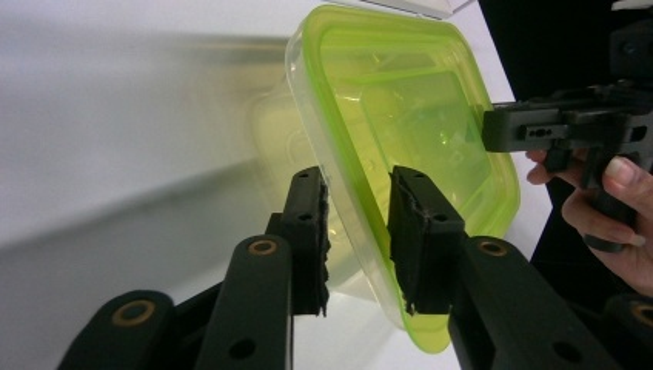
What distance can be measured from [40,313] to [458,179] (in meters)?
0.185

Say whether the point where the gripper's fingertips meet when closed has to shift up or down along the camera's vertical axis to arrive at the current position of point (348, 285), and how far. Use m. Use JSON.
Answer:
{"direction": "down", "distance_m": 0.038}

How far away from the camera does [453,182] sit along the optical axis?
190 mm

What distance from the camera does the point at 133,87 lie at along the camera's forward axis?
0.351ft

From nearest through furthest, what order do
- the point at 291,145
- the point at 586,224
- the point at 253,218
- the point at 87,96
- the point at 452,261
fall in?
the point at 452,261, the point at 87,96, the point at 253,218, the point at 291,145, the point at 586,224

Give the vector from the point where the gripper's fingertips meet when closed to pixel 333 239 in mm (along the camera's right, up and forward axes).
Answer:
(-6, -17, 39)

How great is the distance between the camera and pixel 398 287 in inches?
3.59

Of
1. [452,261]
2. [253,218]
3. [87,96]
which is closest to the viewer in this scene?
[452,261]

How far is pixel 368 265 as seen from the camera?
0.097m

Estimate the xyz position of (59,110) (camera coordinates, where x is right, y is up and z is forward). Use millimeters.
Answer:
(-74, 21, 91)

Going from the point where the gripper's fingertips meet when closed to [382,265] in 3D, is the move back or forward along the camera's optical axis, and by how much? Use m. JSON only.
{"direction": "back", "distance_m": 0.021}

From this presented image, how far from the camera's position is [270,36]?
0.157m

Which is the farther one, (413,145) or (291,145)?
(413,145)

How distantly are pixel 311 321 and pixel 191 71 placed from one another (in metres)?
0.106

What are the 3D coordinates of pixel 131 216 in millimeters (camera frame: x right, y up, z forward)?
(-57, -9, 97)

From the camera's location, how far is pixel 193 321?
0.206 ft

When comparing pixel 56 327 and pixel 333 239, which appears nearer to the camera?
pixel 56 327

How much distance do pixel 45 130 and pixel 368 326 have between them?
0.140 metres

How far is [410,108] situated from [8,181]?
6.14 inches

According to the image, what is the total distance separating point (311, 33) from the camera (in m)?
0.091

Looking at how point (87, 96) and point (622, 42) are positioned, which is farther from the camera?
point (622, 42)

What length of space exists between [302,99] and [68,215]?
0.226 ft

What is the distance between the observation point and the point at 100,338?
51 millimetres

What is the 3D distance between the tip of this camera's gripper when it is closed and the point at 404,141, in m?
0.070

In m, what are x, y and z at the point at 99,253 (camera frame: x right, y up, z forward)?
(-0.061, -0.018, 0.090)

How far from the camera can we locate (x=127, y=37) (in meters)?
0.110

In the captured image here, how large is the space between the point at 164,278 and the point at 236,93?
0.246 ft
